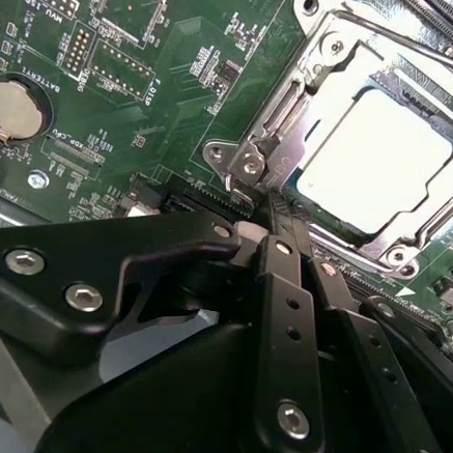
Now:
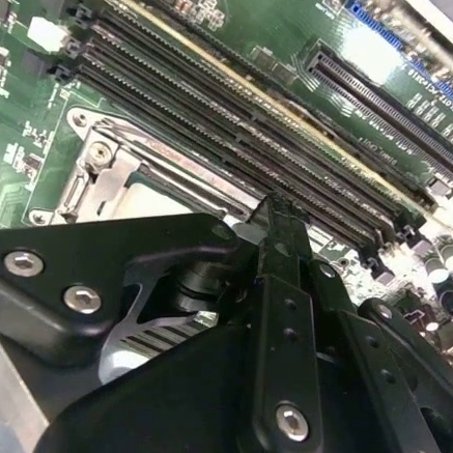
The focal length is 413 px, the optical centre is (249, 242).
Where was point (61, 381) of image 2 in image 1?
on the gripper
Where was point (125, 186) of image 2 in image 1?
[354, 97]
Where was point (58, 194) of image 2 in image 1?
[249, 118]
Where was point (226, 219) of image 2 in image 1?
out of view
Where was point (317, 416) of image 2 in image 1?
on the gripper
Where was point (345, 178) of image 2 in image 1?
out of view
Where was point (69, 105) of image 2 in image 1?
out of view
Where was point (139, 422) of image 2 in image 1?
on the gripper
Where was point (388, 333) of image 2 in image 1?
on the gripper
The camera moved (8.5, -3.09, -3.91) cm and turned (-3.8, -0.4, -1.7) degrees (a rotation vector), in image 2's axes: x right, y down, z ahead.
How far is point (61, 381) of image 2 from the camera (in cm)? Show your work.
In image 1: it moves with the camera, so can't triangulate
Estimated depth ≈ 6.7 cm
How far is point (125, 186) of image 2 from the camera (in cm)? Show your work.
In image 1: (354, 97)
Lens distortion: small
Without the rotation = (354, 97) rotated by (3.8, 0.4, 1.7) degrees = (365, 69)
Parallax in x = 365 − 125 = 240 px
Pixels from centre = 365 − 249 = 116 px
Depth = (focal length × move right − pixels from centre × move ahead) ÷ parallax = (413 × 8.5 − 116 × (-3.91)) ÷ 240 = (3510.5 − (-453.56)) ÷ 240 = 3964.06 ÷ 240 = 16.5 cm
